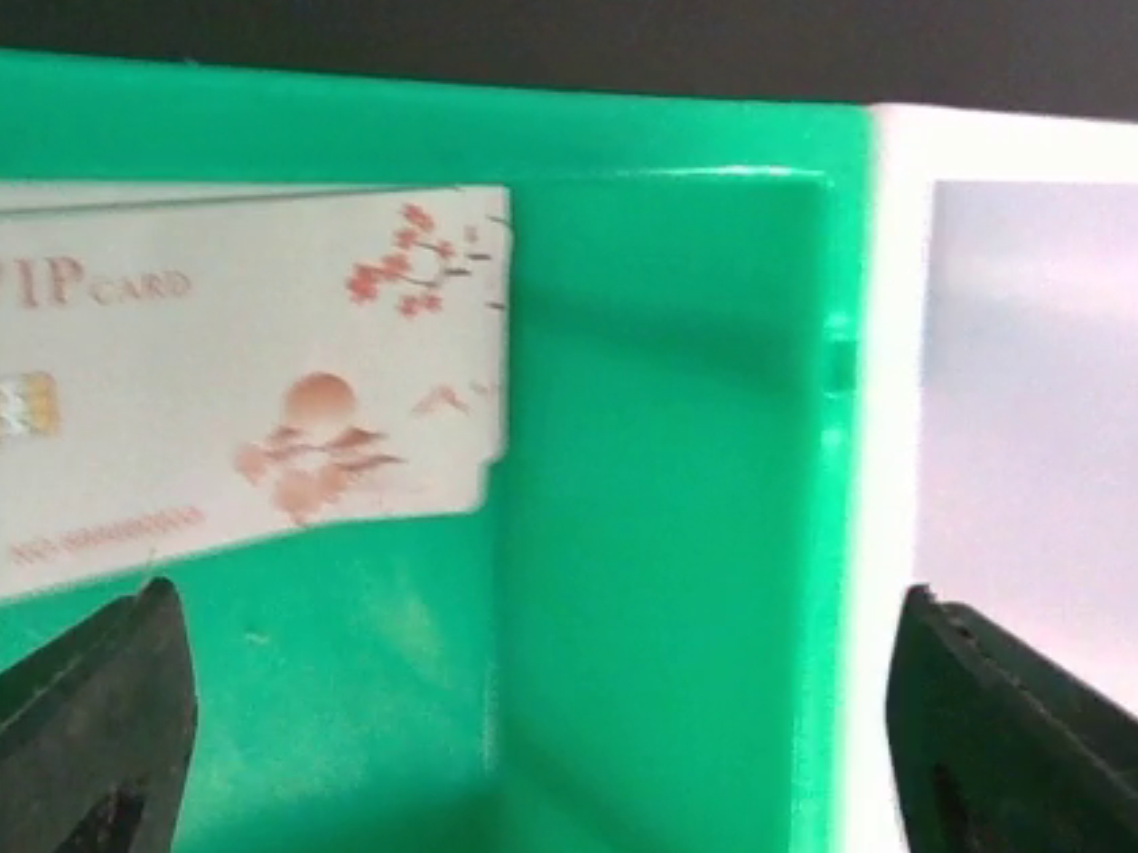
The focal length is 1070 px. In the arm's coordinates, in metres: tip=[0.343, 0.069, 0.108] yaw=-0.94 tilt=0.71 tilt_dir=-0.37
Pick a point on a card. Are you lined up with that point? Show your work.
Card: at (209, 372)
Going straight down, the gripper lands at: (220, 461)
Offset right in the picture ≈ -0.002 m
Offset up in the picture ≈ 0.014 m
Picture right, in the arm's axes = (cos(yaw), sin(yaw)) = (cos(-0.94), sin(-0.94)) = (0.590, -0.808)
Picture up, in the arm's axes = (-sin(yaw), cos(yaw)) = (0.808, 0.590)
Move = offset right × picture right + offset up × picture up = -0.002 × (0.590, -0.808) + 0.014 × (0.808, 0.590) = (0.010, 0.010) m
Goal = tip + move = (0.343, 0.069) + (0.010, 0.010) = (0.353, 0.079) m
Distance to move = √(0.010² + 0.010²) = 0.014 m
Lined up (within 0.02 m)? 0.014 < 0.02, so yes
